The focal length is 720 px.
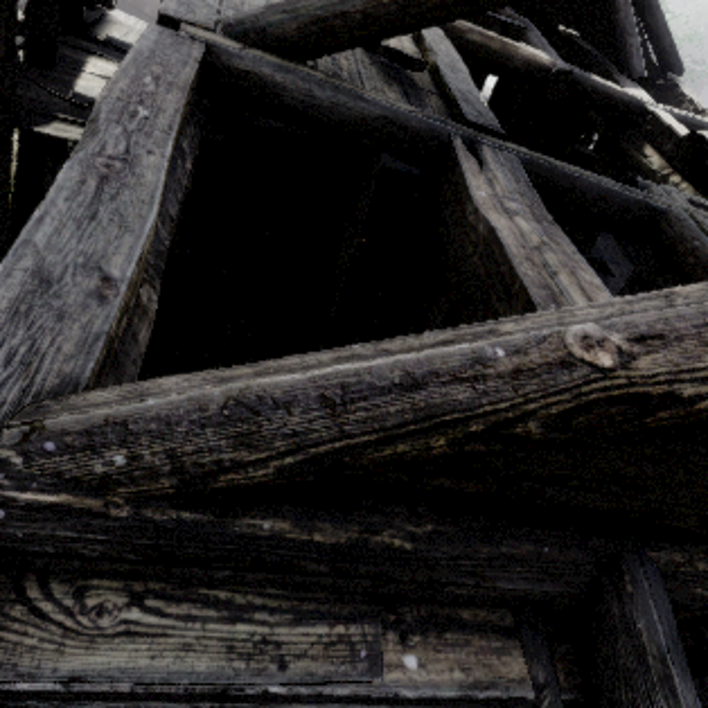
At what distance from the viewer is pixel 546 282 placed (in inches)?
158

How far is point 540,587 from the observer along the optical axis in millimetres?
2343

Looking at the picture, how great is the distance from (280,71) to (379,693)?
4.80m

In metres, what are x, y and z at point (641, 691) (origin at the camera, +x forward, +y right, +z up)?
(2.08, 0.92, -1.07)

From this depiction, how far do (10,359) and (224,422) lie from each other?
0.80 m

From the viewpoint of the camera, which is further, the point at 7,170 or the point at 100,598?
the point at 7,170

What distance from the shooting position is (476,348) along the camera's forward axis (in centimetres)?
198

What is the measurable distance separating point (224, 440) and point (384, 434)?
43cm

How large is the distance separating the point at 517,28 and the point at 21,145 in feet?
27.6

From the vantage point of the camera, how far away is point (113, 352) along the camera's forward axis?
3.01m

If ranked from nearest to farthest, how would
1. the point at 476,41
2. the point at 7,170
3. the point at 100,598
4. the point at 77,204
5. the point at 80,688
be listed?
the point at 80,688 < the point at 100,598 < the point at 77,204 < the point at 476,41 < the point at 7,170

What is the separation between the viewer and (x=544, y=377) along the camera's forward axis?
1.89 m

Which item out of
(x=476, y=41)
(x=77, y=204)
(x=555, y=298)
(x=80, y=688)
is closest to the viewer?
(x=80, y=688)

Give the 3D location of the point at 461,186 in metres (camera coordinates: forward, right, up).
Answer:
(5.30, 0.81, 1.17)

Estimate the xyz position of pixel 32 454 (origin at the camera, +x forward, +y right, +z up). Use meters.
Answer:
(2.08, -0.84, -0.29)

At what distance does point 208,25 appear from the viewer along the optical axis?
19.7 ft

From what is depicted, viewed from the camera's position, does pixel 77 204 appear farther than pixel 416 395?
Yes

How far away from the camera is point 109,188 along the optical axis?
3.34 metres

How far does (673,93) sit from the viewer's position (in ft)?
48.1

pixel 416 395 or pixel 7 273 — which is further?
pixel 7 273

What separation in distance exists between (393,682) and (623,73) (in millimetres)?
12464

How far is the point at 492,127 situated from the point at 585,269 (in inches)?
103

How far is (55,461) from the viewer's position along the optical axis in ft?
6.75
